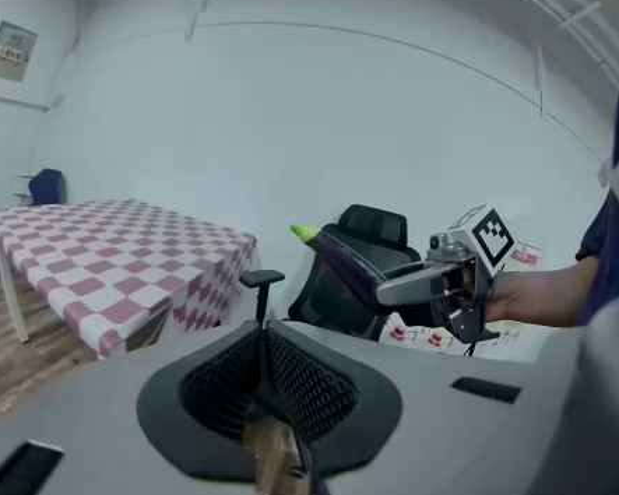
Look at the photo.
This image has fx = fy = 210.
Q: Which is at less depth: the table at <118, 253> or the eggplant at <354, 266>?
A: the eggplant
Q: Okay, the spot at <130, 221> versus the spot at <241, 235>: which one's closer to the camera?
A: The spot at <130, 221> is closer to the camera.
Q: Give me the range from the camera to the spot at <382, 115>.
A: Around 1036 mm.
Q: Let me check the distance from the table at <118, 253> to the eggplant at <354, 266>.
A: About 736 mm, straight-line.
Q: Tell me the distance between the camera and the spot at <350, 241>.
A: It's roughly 1118 mm from the lens.
Q: depth of the spot at <192, 67>
A: Depth: 941 mm.
Q: How far off is the spot at <157, 216> from whoever took this picture?
A: About 1034 mm.
